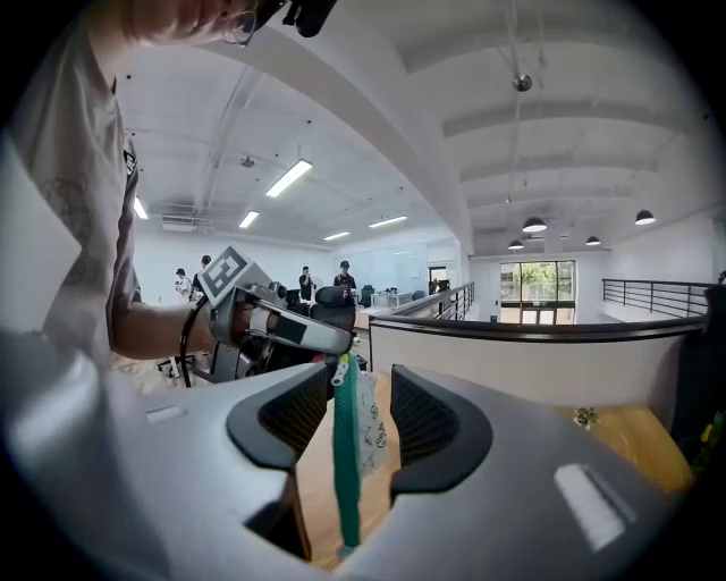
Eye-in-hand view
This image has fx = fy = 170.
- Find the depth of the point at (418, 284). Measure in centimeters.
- 536.8 cm
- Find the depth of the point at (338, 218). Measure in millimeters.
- 6283 mm
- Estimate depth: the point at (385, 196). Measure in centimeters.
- 475.7 cm
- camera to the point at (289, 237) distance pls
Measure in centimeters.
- 618.1 cm
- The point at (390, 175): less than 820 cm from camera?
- Yes
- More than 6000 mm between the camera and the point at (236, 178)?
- No
